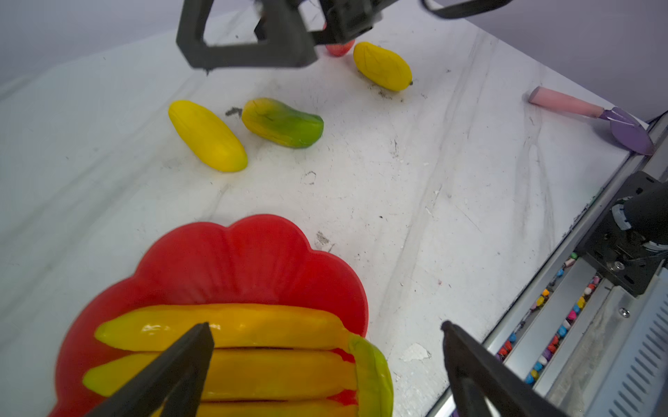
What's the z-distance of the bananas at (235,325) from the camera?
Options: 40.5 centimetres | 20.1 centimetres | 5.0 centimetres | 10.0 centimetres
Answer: 20.1 centimetres
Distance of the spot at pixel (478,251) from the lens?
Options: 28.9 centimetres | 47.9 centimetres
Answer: 28.9 centimetres
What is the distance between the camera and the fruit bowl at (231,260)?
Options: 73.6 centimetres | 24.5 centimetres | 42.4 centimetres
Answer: 24.5 centimetres
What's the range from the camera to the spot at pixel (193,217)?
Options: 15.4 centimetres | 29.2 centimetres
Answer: 29.2 centimetres
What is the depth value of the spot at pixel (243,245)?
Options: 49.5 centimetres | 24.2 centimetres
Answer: 24.2 centimetres
